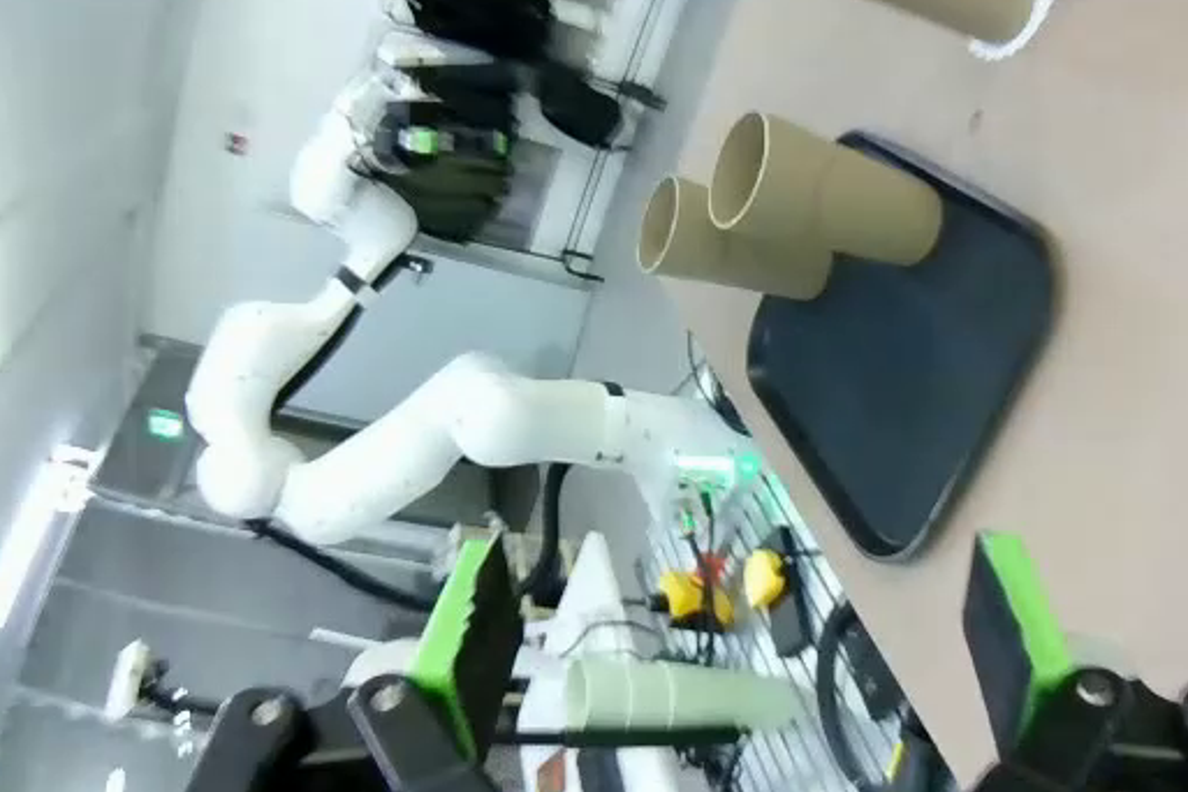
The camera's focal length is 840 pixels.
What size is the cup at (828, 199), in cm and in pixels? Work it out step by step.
Physical size: about 17.0 cm
Edges: (716, 162), (935, 235)
Size in the image = sqrt((935 - 716)^2 + (235 - 162)^2) = 231 px
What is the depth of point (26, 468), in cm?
250.4
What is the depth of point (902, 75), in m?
0.695
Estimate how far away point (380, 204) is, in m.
1.051
